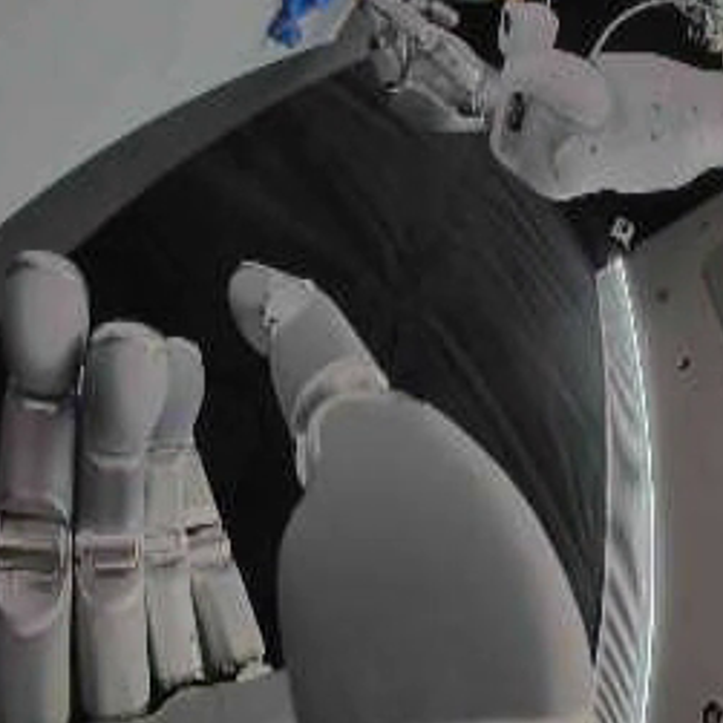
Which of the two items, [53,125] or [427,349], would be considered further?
[427,349]

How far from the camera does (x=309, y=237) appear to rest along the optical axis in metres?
0.936

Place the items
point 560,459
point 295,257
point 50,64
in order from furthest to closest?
point 560,459 → point 295,257 → point 50,64

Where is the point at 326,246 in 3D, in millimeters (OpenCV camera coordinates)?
(-80, -229, 962)

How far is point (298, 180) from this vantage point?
3.243ft

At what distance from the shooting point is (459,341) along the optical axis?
3.870ft

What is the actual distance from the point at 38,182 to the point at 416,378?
2.982 feet

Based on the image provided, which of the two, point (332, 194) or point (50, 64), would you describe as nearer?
point (50, 64)

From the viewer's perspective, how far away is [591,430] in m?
1.689

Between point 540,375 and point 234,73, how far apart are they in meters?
1.463

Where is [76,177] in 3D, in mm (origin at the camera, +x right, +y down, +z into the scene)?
(-156, -94, 178)

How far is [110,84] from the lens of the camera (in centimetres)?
14.8

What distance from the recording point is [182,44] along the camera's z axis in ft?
0.590

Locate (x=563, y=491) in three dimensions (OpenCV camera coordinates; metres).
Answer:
(0.743, 0.339, 1.307)

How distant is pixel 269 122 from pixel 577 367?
160.0 cm

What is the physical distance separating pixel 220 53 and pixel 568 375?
1.792m

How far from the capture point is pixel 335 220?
1.021 m

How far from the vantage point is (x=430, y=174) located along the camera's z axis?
4.833 feet

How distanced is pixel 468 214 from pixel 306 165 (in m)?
0.772

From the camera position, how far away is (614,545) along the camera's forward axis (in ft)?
4.353

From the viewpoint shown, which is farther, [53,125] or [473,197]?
[473,197]

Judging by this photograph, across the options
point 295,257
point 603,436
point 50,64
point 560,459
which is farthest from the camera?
point 603,436

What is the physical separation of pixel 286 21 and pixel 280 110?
900 mm
